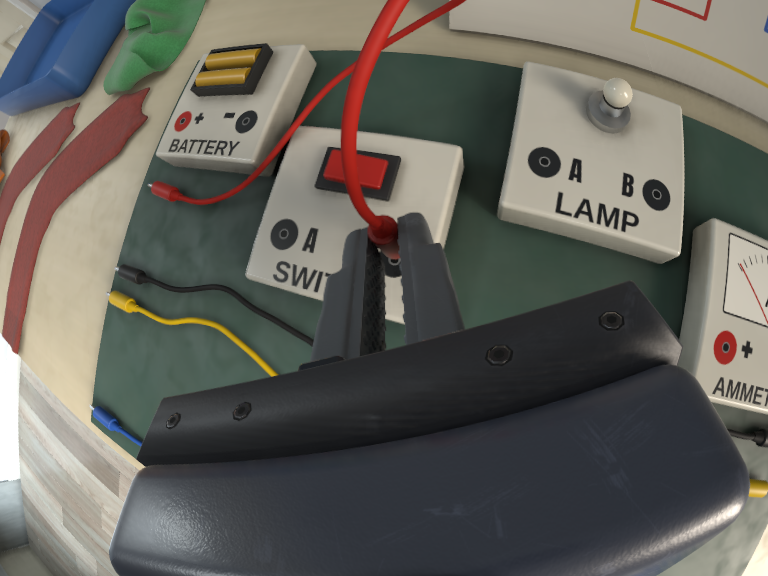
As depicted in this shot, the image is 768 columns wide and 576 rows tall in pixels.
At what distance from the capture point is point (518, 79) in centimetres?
21.5

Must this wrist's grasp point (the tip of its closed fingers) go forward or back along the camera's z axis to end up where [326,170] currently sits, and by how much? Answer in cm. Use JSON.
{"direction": "forward", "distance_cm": 4.0}

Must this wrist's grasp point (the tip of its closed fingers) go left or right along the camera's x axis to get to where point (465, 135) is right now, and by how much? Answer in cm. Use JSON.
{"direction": "right", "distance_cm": 4.8}

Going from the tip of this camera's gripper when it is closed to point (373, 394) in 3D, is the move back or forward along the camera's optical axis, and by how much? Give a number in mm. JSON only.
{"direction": "back", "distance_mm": 92}

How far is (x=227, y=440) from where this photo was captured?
65mm

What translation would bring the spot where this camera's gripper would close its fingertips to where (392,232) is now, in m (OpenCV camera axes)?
(0.000, -0.002, -0.014)

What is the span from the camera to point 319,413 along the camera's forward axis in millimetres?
64

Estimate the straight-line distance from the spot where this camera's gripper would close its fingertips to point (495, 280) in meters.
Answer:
0.078

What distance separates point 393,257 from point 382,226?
1.22 inches

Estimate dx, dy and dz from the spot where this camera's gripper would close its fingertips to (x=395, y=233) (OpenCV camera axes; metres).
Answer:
(0.002, -0.001, -0.014)

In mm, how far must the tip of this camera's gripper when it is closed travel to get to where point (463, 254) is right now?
69

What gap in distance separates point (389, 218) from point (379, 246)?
0.038 feet

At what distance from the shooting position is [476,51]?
0.233 metres

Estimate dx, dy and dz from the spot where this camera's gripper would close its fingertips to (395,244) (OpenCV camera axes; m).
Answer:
(0.002, 0.002, -0.008)

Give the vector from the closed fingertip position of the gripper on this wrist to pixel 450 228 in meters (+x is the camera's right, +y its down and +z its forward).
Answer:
(0.035, -0.015, 0.058)

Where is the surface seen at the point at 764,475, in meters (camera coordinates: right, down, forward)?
(0.257, 0.126, 0.139)

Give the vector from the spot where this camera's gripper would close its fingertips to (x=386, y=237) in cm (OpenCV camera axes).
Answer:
(-0.2, 0.0, -1.4)

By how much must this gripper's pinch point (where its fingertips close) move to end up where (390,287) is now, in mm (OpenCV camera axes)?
(0, 19, 35)

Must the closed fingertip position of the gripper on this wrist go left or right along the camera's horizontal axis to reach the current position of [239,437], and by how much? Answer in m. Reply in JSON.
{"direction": "left", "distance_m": 0.030}
